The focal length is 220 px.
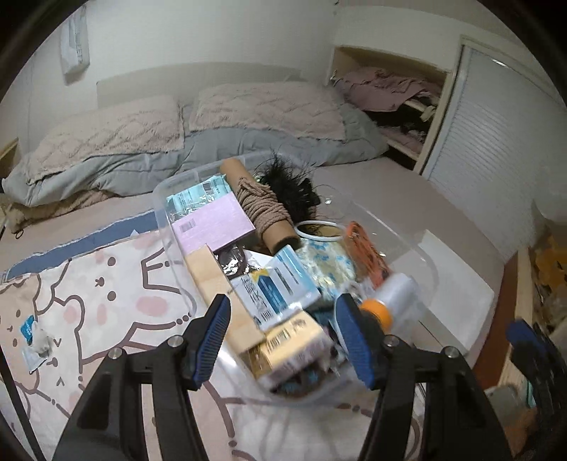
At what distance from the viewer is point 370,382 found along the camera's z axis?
6.0 centimetres

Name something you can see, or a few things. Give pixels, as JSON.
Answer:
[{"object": "clear plastic storage bin", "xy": [170, 198]}, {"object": "rope-wound cardboard tube", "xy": [262, 209]}]

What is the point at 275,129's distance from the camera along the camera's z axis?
0.794 m

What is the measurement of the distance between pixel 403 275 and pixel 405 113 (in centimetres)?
113.5

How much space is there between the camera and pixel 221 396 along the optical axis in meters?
0.258

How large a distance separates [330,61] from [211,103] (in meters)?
0.966

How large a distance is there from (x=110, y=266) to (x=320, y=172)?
760 millimetres

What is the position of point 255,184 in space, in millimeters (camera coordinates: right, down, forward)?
(-36, -81, 292)

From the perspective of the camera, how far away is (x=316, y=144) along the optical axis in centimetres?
84.9

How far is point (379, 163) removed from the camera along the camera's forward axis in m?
0.948

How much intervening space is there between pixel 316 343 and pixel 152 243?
0.429 meters

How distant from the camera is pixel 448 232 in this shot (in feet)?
2.095

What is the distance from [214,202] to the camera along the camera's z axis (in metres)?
0.274

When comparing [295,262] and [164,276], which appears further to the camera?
[164,276]

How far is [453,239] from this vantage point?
0.615 m

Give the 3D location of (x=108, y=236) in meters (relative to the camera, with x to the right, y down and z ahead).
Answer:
(-0.435, -0.016, 0.423)

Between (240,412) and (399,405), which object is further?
(240,412)

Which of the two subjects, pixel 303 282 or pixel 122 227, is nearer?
pixel 303 282
